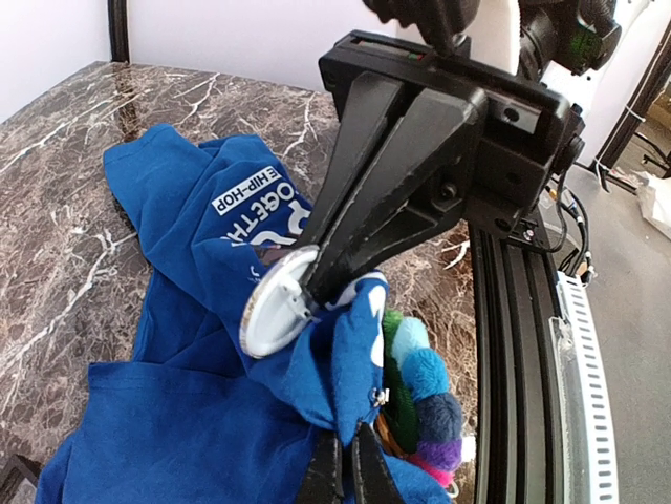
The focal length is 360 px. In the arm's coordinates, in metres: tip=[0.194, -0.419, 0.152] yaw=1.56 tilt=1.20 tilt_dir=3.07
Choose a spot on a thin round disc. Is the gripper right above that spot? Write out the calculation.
Thin round disc: at (276, 315)
Going straight down, the gripper lands at: (338, 441)
Error right in the picture ≈ -0.021 m
Error up in the picture ≈ 0.037 m
Picture right, in the arm's axes = (cos(yaw), sin(yaw)) = (cos(1.56), sin(1.56)) = (0.011, 1.000)
Picture up, in the arm's axes = (-sin(yaw), cos(yaw)) = (-1.000, 0.011)
Move = error right · picture right + error up · picture up = -0.021 · (0.011, 1.000) + 0.037 · (-1.000, 0.011) = (-0.037, -0.021) m
New position = tip + move = (0.194, -0.419) + (-0.037, -0.021) = (0.157, -0.440) m
Distance to move = √((-0.037)² + (-0.021)²) = 0.043 m
Lined up (within 0.02 m)? 0.043 ≥ 0.02, so no
